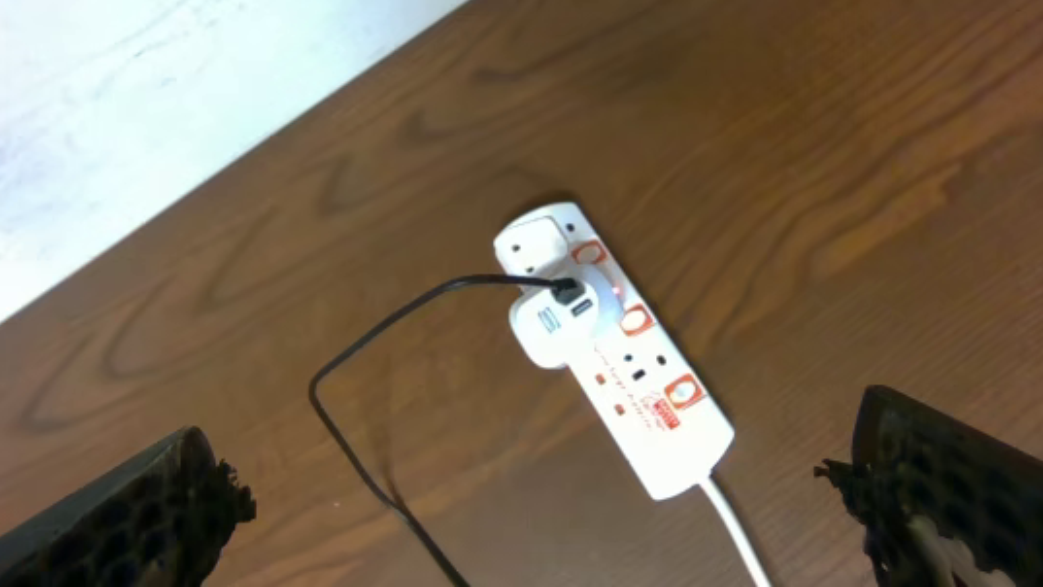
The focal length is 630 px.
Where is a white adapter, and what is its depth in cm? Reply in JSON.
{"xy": [589, 331], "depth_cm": 39.5}
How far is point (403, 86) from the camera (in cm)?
55.1
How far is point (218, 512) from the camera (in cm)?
9.1
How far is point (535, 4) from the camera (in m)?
0.54
